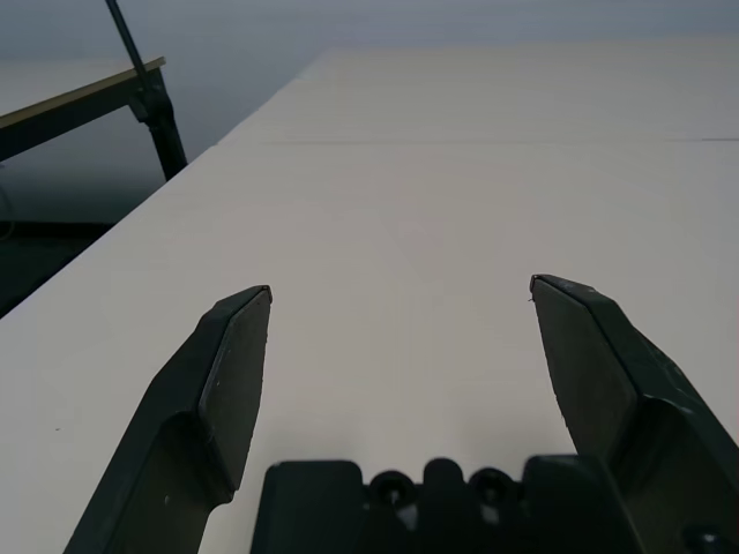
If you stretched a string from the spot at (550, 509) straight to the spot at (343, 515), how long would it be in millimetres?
27 mm
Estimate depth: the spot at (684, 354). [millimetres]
206 mm
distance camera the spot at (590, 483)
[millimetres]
62 mm
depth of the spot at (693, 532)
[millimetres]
63 mm
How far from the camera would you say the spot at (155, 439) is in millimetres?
71 mm
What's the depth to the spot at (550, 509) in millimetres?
59 mm
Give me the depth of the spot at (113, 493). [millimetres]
63 mm
